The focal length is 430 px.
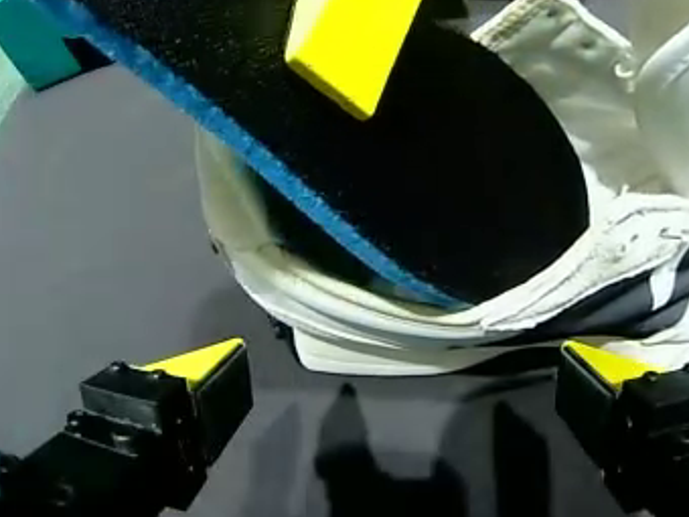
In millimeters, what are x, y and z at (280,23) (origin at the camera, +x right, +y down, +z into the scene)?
(-13, -40, 66)

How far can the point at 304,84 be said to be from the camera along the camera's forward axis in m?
0.067

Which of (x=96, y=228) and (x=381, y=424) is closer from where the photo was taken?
(x=381, y=424)

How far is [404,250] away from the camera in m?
0.080

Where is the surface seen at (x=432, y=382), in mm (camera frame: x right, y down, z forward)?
(37, 55, 181)

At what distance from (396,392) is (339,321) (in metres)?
0.076

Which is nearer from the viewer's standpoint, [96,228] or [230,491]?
[230,491]

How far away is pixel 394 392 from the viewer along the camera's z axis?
0.602 feet

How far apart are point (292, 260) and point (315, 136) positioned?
53 millimetres

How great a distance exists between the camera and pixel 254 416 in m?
0.195

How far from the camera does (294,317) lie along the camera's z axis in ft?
0.422

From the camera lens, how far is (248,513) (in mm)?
175

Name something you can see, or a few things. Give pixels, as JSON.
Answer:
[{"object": "sneaker", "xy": [681, 134]}]

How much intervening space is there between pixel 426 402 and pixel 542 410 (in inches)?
1.97

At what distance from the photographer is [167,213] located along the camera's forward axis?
0.264 metres

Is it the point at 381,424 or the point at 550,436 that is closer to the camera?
the point at 550,436

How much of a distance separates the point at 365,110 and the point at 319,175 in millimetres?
15

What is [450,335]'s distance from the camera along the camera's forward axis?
0.364 ft
